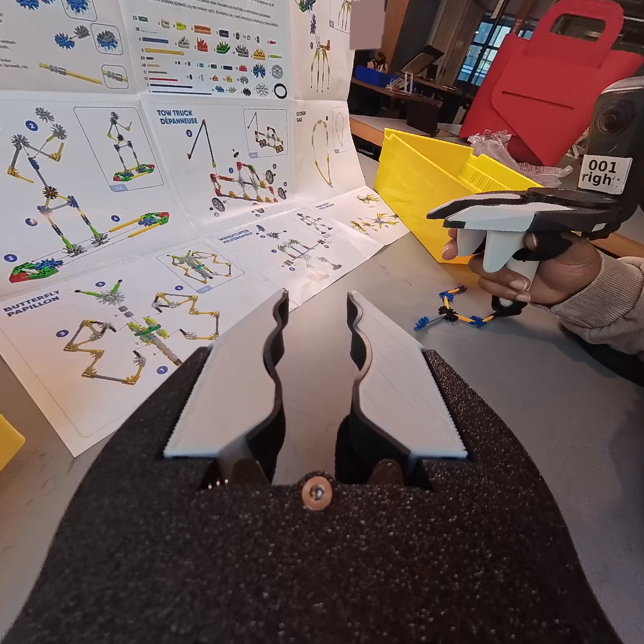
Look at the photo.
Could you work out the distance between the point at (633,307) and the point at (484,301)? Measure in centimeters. ~13 centimeters
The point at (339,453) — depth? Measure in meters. ~0.18 meters
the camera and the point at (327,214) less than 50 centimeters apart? Yes
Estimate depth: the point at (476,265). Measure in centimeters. ~30 centimeters
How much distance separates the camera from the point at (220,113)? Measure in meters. ~0.31 meters
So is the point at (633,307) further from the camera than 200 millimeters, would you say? Yes
